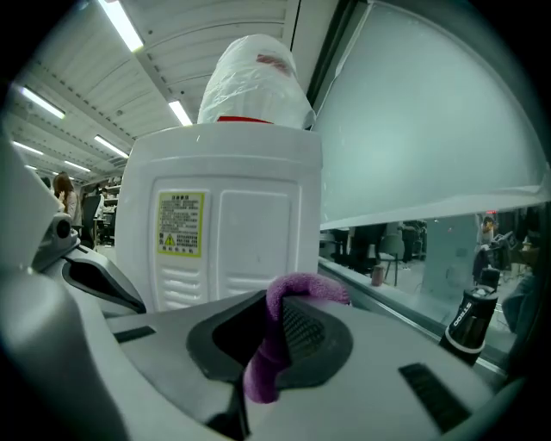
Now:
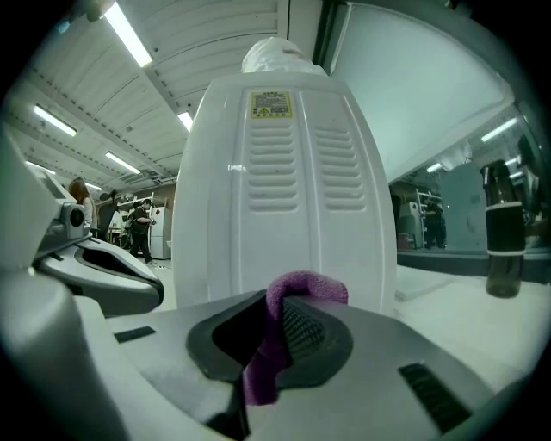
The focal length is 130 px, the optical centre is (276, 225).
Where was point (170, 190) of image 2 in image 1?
hidden
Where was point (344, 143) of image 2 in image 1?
hidden
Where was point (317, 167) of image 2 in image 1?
hidden
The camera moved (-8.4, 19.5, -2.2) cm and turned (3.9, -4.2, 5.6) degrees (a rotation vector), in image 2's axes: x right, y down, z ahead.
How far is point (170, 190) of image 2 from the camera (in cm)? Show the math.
In image 1: hidden, so can't triangulate
Depth by eye ≈ 341.5 cm
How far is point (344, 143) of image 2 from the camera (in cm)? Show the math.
In image 1: hidden, so can't triangulate
Depth by eye ≈ 14.2 cm
